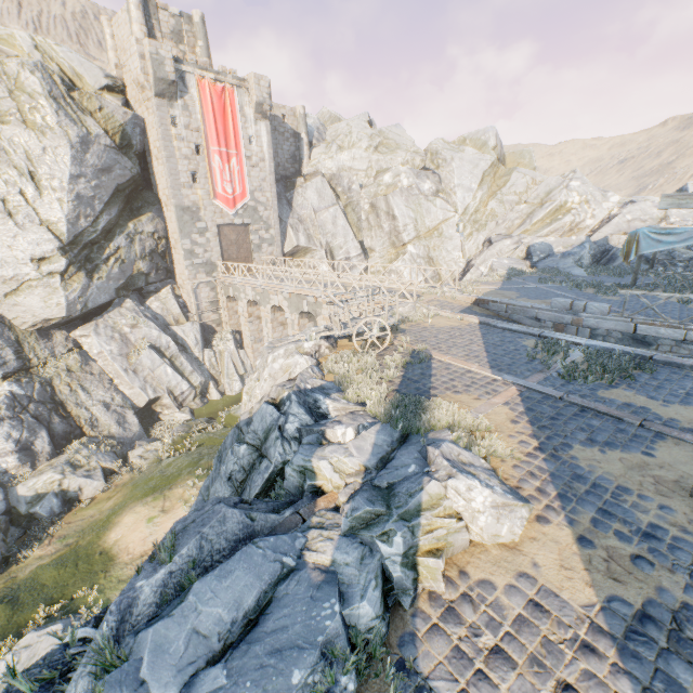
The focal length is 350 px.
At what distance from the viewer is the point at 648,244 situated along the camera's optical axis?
51.1 ft

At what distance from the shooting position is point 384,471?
17.6 ft

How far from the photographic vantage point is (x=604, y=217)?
93.9ft

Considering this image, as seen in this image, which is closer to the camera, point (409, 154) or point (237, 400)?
point (237, 400)

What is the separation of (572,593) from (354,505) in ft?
8.37

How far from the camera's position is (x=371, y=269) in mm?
35438

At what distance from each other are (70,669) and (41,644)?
10.6m

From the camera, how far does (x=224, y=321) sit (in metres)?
29.0

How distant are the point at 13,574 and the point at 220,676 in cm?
1692

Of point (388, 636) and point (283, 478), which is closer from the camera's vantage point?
point (388, 636)

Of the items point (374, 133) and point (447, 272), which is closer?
point (447, 272)

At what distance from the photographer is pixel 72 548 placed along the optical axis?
1410 cm

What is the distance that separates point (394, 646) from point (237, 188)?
30118mm

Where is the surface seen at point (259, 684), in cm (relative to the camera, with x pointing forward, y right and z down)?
(284, -72, 278)

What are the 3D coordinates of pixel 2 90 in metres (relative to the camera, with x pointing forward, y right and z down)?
(18.66, -18.51, -13.79)

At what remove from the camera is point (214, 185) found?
26172mm

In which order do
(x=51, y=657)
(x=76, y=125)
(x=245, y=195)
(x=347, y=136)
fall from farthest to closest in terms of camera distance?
(x=347, y=136) → (x=245, y=195) → (x=76, y=125) → (x=51, y=657)

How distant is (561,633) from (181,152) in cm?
2972

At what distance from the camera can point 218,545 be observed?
14.3 feet

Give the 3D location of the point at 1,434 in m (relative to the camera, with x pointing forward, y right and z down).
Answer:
(16.70, -16.62, 4.25)

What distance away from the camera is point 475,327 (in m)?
13.1

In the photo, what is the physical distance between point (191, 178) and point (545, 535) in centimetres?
2864

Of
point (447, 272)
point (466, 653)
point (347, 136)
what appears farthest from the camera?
point (347, 136)
